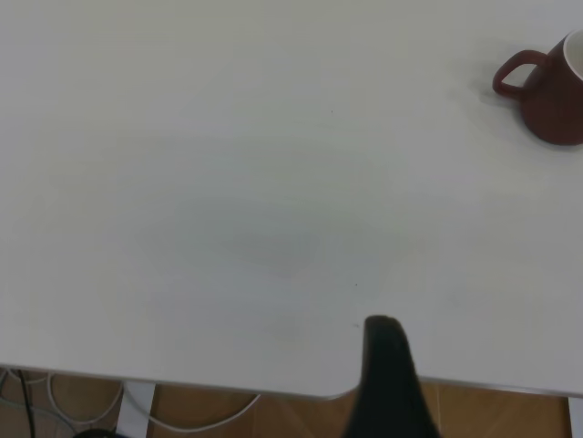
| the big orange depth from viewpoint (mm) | No big orange in view |
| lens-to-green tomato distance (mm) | Not in this picture |
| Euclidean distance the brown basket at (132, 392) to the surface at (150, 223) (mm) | Brown basket not visible |
